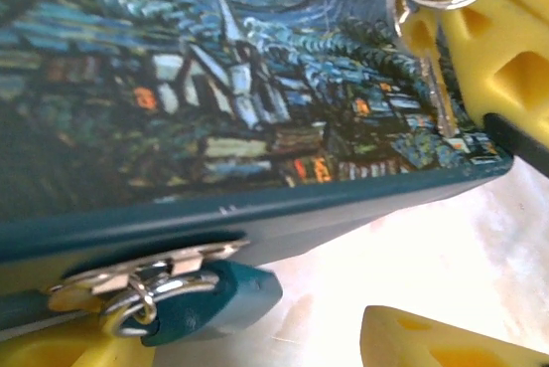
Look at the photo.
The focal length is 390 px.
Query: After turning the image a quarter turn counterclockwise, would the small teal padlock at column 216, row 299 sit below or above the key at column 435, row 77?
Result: below
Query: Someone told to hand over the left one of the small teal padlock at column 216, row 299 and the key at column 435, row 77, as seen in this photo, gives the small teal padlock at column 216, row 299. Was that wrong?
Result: no
